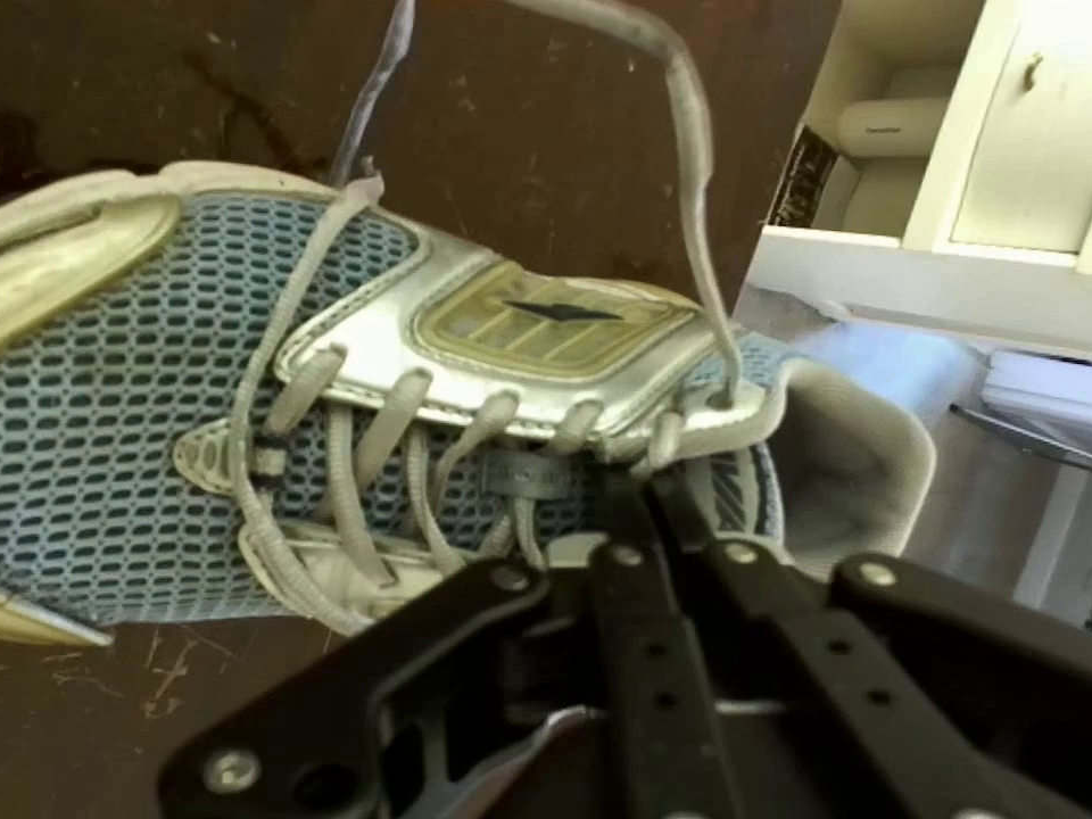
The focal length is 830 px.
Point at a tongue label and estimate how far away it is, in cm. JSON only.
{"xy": [518, 473], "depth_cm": 17.2}
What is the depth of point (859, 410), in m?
0.180
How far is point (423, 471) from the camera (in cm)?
16.8
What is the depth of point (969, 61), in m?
1.014
